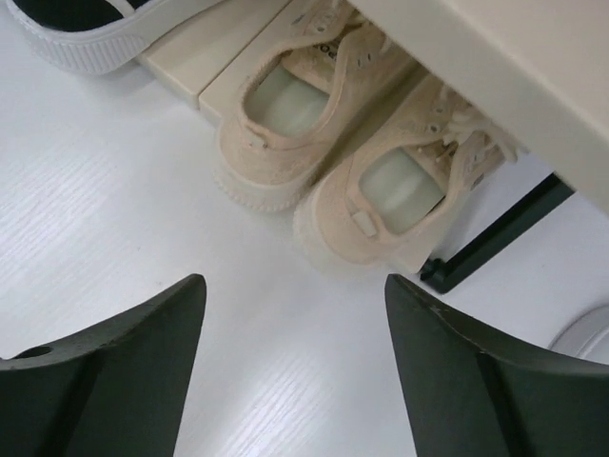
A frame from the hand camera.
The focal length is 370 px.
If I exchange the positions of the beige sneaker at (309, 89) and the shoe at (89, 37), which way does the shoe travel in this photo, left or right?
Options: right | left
right
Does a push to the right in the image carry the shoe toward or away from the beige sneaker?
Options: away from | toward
toward
